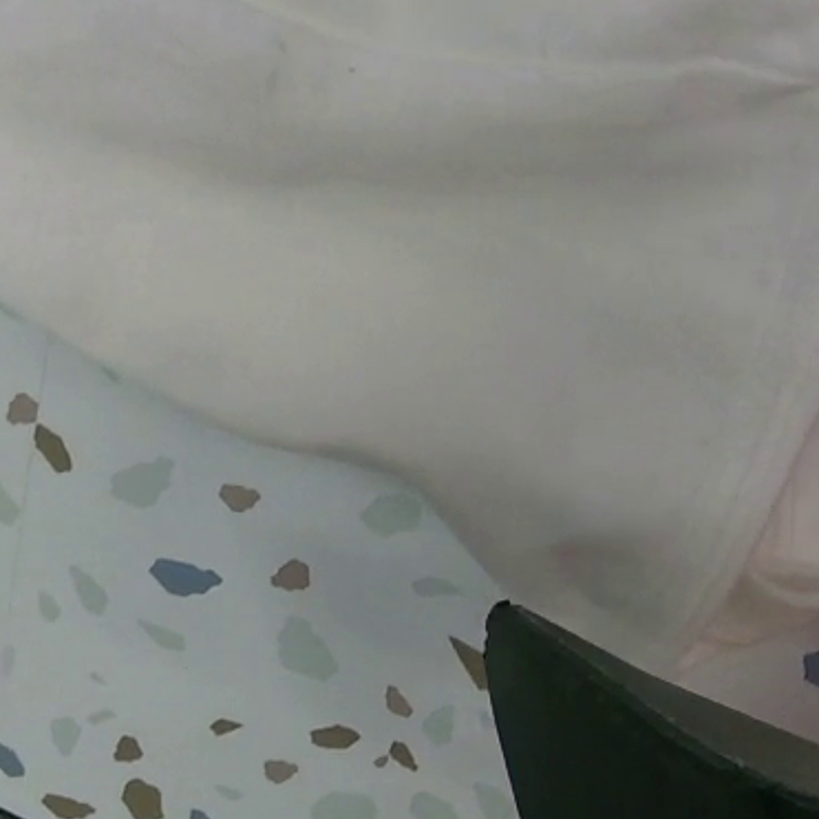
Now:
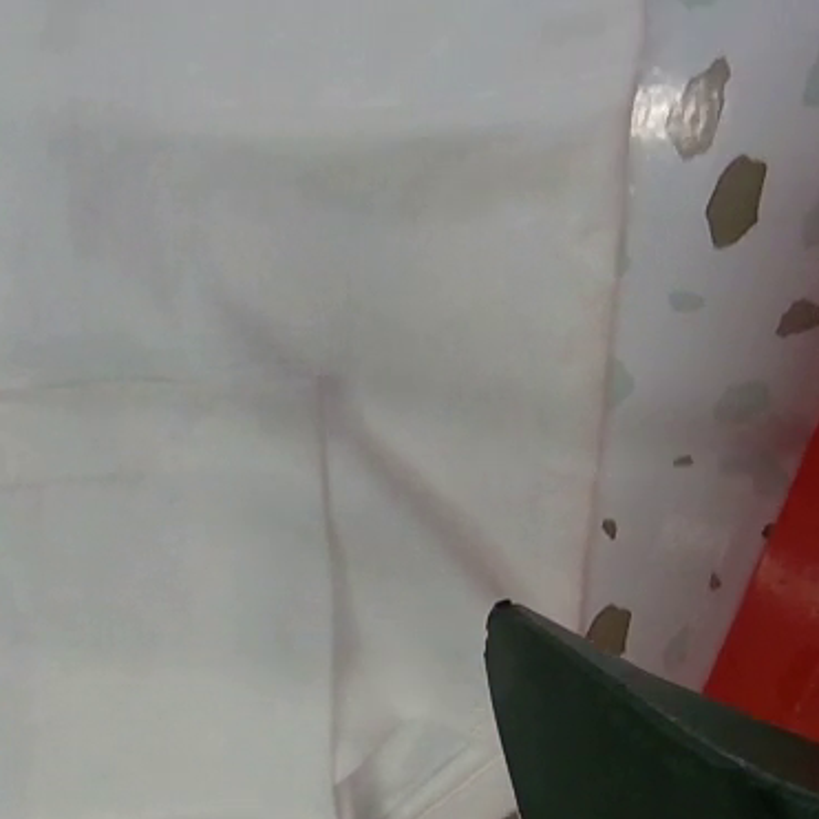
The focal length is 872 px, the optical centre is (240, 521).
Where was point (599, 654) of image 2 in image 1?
on the gripper
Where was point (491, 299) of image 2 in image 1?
out of view
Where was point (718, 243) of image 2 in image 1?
out of view
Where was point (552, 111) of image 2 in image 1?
out of view
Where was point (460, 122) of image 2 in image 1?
out of view
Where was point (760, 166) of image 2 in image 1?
out of view
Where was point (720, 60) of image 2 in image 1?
out of view
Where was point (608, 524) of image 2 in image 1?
out of view
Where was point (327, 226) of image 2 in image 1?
out of view
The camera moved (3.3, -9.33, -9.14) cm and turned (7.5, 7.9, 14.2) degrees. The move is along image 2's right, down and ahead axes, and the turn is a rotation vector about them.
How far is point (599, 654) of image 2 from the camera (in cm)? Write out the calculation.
Match in image 1: it moves with the camera, so can't triangulate
Estimated depth ≈ 11.6 cm
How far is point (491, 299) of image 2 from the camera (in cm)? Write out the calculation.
Match in image 1: out of view, so can't triangulate
Estimated depth ≈ 21.7 cm
